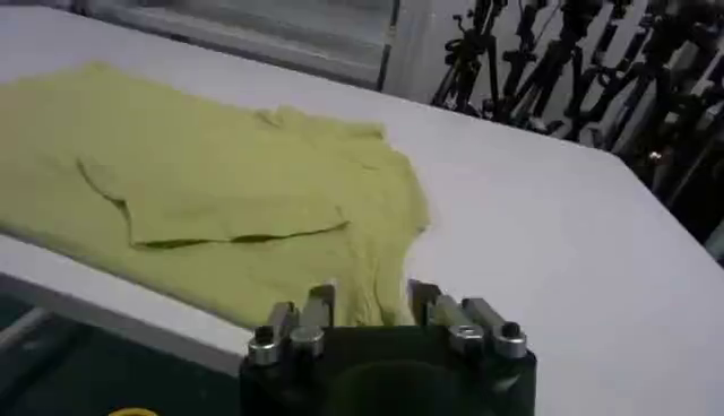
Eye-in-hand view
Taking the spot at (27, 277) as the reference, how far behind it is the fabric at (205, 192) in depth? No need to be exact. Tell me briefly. Depth difference is 4 inches.
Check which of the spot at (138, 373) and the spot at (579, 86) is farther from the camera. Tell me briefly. The spot at (579, 86) is deeper.
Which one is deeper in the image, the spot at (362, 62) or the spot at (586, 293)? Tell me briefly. The spot at (362, 62), by depth.
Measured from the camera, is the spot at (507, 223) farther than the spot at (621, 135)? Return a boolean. false
